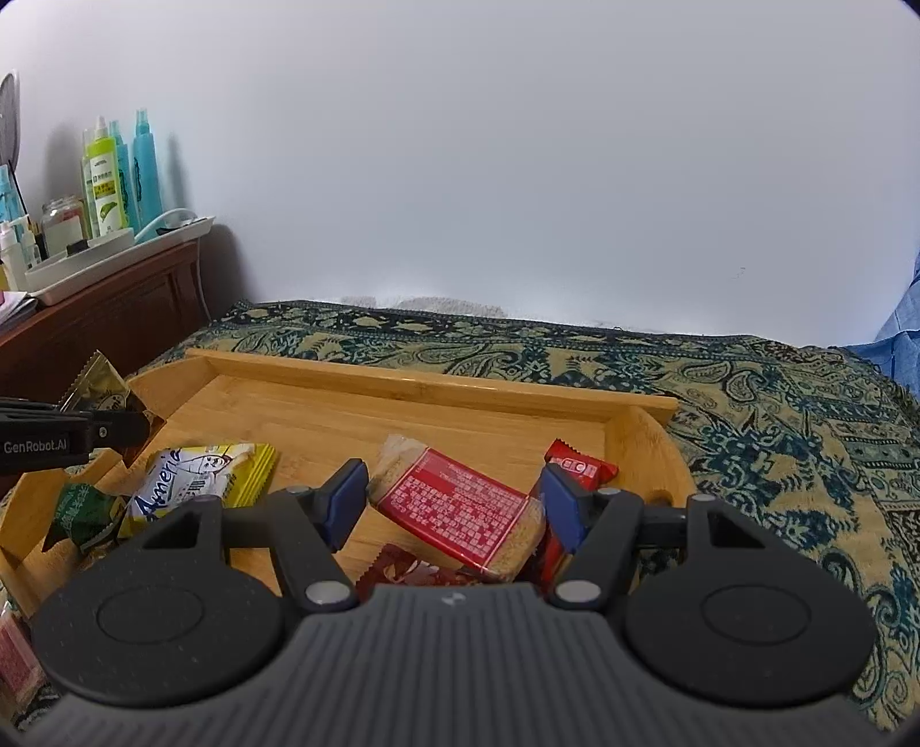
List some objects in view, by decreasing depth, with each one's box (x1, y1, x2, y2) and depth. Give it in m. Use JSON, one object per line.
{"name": "blue spray bottle", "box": [133, 109, 163, 226], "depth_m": 0.465}
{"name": "blue spray bottle", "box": [109, 120, 143, 234], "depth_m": 0.462}
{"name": "wooden tray", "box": [0, 349, 695, 615], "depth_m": 0.259}
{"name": "yellow snack packet", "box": [118, 443, 277, 539], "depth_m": 0.194}
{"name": "dark red candy wrapper", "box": [519, 439, 619, 593], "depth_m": 0.184}
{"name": "dark red candy wrapper", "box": [355, 544, 480, 603], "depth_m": 0.141}

